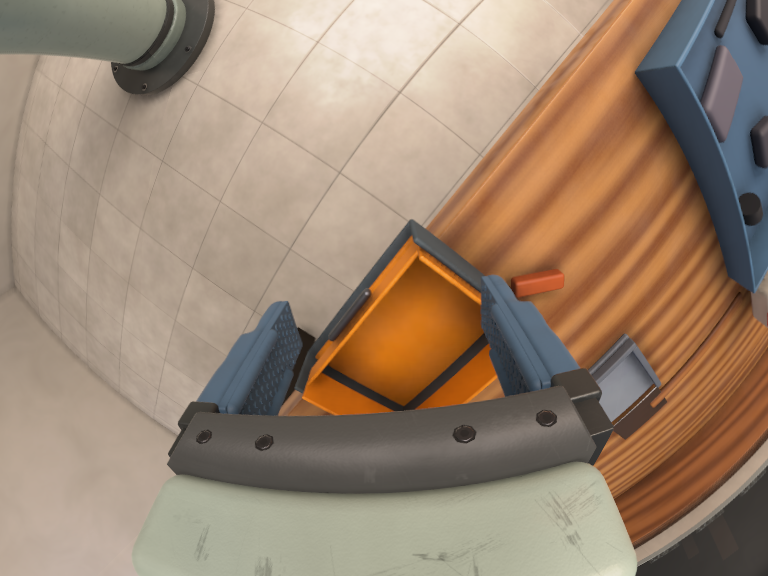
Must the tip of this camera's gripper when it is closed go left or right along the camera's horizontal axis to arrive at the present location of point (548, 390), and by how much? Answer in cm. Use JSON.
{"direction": "right", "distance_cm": 3.6}

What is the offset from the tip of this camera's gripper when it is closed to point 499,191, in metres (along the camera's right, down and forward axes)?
(0.082, -0.082, 0.052)

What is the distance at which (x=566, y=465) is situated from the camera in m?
0.044

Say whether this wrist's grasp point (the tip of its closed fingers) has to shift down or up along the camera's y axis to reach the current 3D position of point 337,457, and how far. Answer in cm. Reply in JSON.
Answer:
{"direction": "down", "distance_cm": 2.1}

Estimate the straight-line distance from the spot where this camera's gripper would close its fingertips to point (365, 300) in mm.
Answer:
52

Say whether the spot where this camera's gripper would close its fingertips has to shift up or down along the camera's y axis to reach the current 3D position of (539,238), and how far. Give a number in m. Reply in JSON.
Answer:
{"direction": "up", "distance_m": 0.051}

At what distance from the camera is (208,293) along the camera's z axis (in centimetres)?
106.8

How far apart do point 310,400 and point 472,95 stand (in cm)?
90.4

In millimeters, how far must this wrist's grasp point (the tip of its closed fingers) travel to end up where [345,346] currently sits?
113

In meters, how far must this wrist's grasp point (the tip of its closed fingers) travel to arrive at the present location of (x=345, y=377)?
0.140

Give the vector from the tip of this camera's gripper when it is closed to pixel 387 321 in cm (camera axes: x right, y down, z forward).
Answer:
(0.2, 1.4, 9.0)

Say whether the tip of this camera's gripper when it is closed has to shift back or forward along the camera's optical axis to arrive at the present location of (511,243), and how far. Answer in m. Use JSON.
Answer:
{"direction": "forward", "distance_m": 0.069}

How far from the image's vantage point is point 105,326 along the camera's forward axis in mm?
1179

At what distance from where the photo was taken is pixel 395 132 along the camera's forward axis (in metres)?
0.822

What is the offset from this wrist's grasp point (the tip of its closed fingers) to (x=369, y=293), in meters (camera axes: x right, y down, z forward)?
(-0.010, -0.009, 0.049)

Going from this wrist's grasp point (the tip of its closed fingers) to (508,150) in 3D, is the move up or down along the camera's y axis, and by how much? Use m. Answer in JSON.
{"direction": "up", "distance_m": 0.111}

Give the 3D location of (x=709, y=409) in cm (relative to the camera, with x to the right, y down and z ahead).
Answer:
(66.4, 24.8, 34.1)

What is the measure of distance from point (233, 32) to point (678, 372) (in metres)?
1.345

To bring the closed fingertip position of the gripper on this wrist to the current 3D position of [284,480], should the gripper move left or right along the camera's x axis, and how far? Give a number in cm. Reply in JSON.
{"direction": "left", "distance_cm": 2.0}

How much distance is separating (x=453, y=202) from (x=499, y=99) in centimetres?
77.4
